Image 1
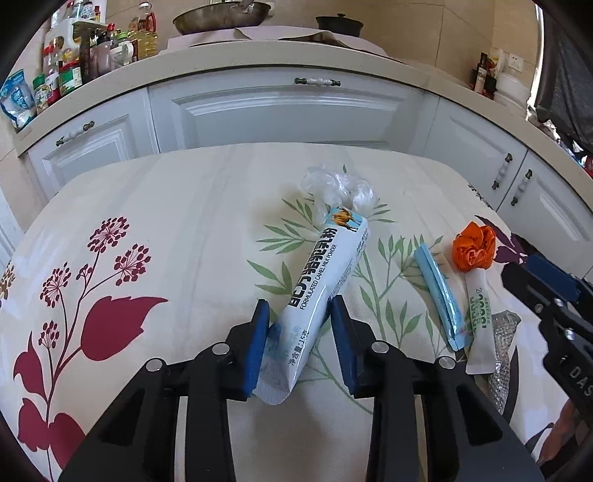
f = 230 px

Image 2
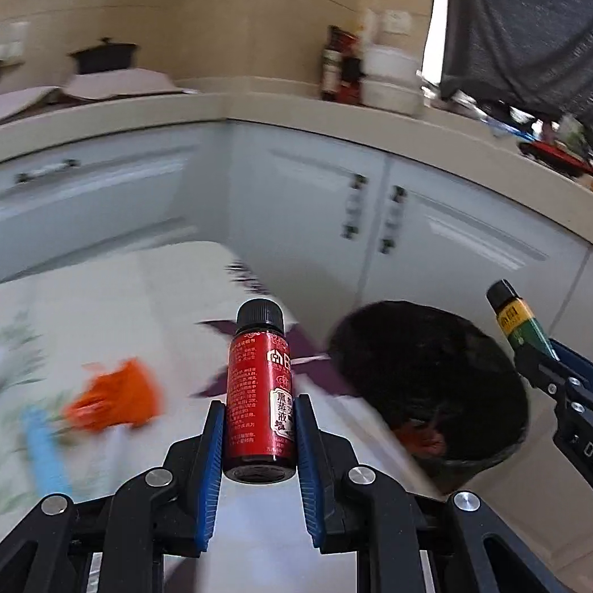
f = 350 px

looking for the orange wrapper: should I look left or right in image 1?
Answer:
Right.
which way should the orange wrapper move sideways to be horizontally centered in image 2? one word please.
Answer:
Right.
